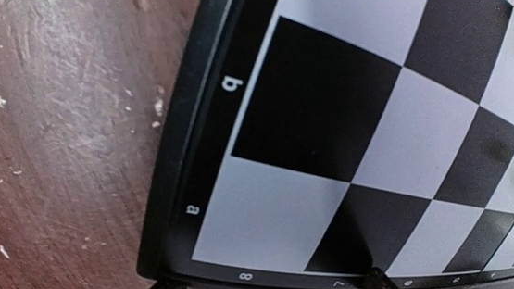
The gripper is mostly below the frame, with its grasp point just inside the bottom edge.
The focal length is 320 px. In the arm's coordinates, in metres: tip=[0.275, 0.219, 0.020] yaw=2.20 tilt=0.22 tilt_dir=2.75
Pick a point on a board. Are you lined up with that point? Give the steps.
Board: at (383, 99)
Spot straight below the gripper: (271, 281)
Gap right in the image ≈ 0.032 m
Gap up in the image ≈ 0.059 m
Image right, in the arm's axes = (cos(yaw), sin(yaw)) = (cos(2.20), sin(2.20)) = (-0.589, 0.808)
Image up, in the arm's axes = (-sin(yaw), cos(yaw)) = (-0.808, -0.589)
Move = gap right * image right + gap up * image up = 0.032 * (-0.589, 0.808) + 0.059 * (-0.808, -0.589) = (-0.067, -0.009) m
New position = tip + move = (0.275, 0.219) + (-0.067, -0.009) = (0.208, 0.210) m
Length of the move = sqrt((-0.067)^2 + (-0.009)^2) = 0.068 m
Lined up (within 0.02 m)? 0.068 >= 0.02, so no
